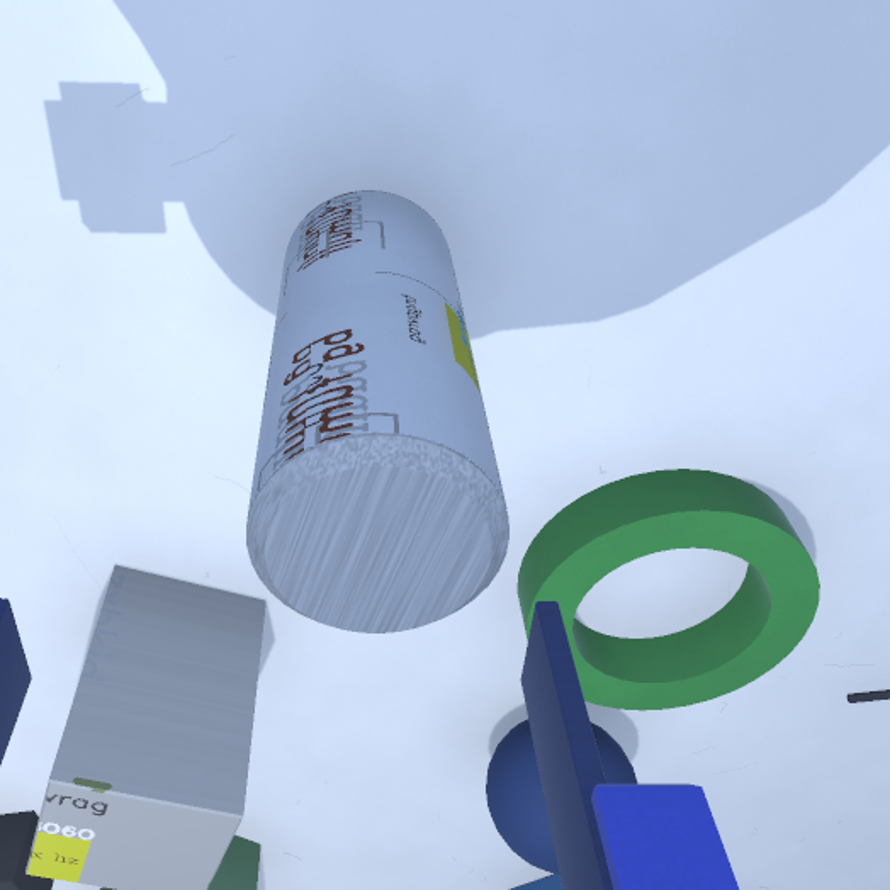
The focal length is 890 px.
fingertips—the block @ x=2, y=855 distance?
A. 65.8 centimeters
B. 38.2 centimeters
B. 38.2 centimeters
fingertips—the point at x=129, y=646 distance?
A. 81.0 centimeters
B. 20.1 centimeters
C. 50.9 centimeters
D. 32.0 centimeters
B. 20.1 centimeters
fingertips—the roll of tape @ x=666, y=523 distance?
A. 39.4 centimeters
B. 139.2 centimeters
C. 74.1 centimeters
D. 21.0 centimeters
D. 21.0 centimeters
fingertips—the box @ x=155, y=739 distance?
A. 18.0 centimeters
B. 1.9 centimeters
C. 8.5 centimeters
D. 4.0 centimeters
A. 18.0 centimeters
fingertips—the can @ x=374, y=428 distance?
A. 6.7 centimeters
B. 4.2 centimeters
B. 4.2 centimeters
